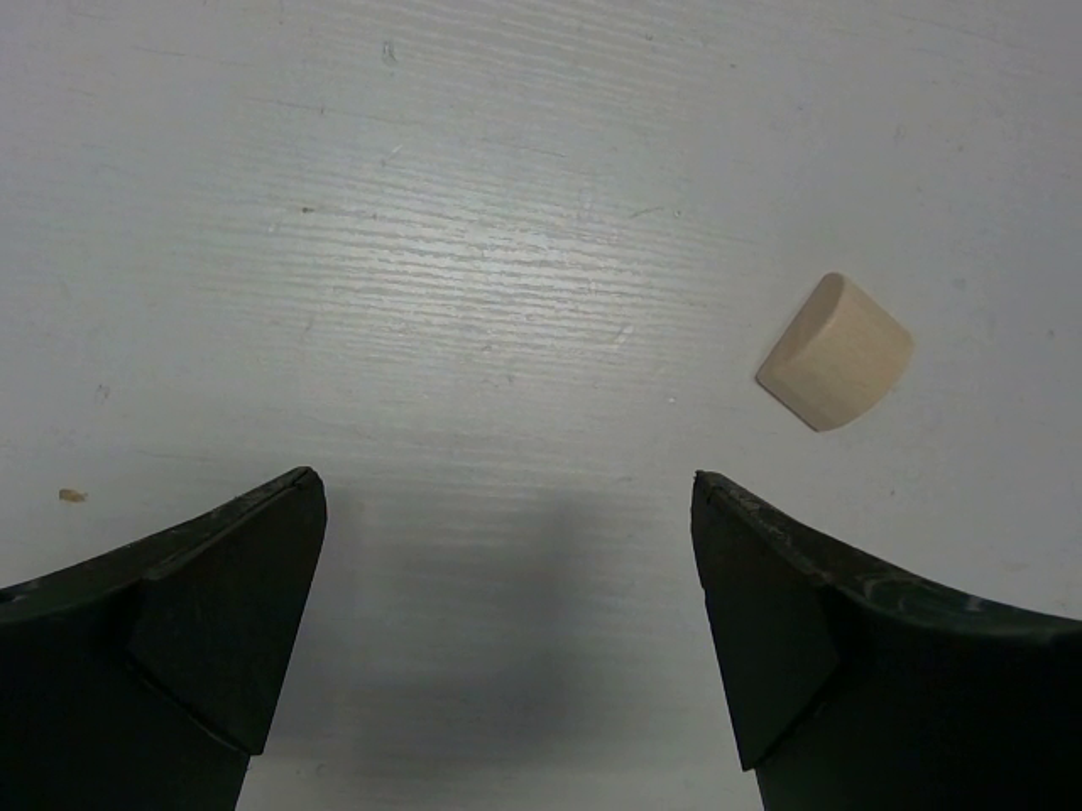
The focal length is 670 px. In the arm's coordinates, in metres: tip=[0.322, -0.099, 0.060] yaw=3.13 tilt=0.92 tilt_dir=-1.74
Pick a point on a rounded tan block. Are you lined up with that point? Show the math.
Rounded tan block: at (842, 350)
Spot straight below the gripper: (477, 472)
Gap right in the image ~ 0.105 m
Gap up in the image ~ 0.036 m
Image right, in the arm's axes = (cos(yaw), sin(yaw)) = (cos(3.13), sin(3.13)) = (-1.000, 0.012)
Image up, in the arm's axes = (-sin(yaw), cos(yaw)) = (-0.012, -1.000)
Move = gap right * image right + gap up * image up = 0.105 * (-1.000, 0.012) + 0.036 * (-0.012, -1.000) = (-0.105, -0.035) m
Target = tip + move = (0.322, -0.099) + (-0.105, -0.035) = (0.217, -0.134) m
Distance to move = sqrt((-0.105)**2 + (-0.035)**2) = 0.111 m
Lined up (within 0.02 m)? 0.111 >= 0.02, so no
